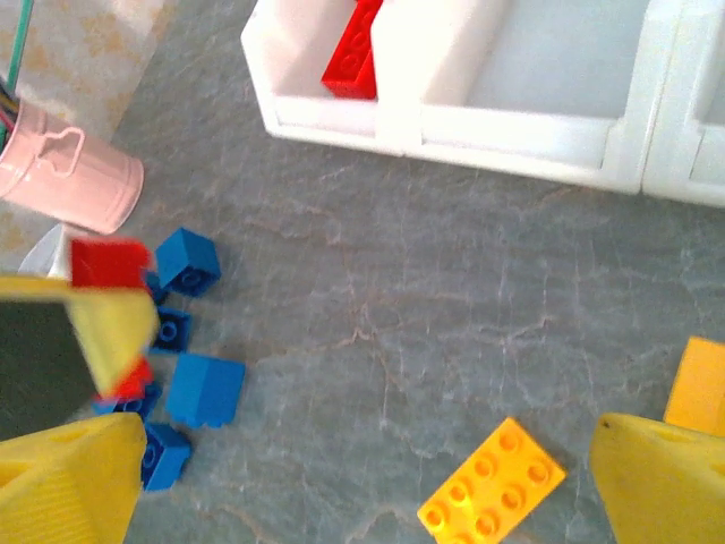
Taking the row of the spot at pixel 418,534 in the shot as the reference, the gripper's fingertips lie above it.
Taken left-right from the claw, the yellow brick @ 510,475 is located 6cm to the right.
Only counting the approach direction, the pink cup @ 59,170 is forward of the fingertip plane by 32cm.
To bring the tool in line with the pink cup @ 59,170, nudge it left.
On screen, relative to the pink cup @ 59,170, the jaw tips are lower.
